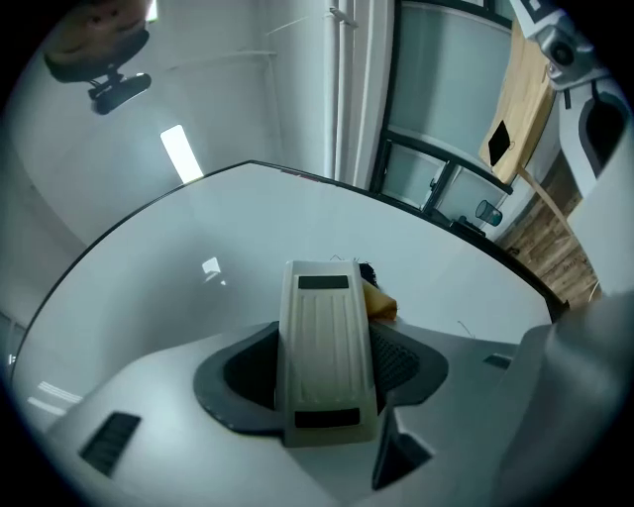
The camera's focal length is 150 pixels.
Judging by eye, the surface at (202, 240) is 6.4 inches from the camera.
The eraser located at (326, 347) sits 2.8 inches from the camera.
The range from the camera to the surface at (384, 269) is 6.1 inches.
The image puts the surface at (255, 181) at a depth of 11.8 inches.
Ranking the surface at (263, 230) and the surface at (301, 149) by depth, the farther comes out as the surface at (301, 149).
From the eraser located at (326, 347) to the surface at (301, 149) it is 93.1 inches.
Comparing the surface at (349, 116) and the surface at (306, 333), the more distant object is the surface at (349, 116).
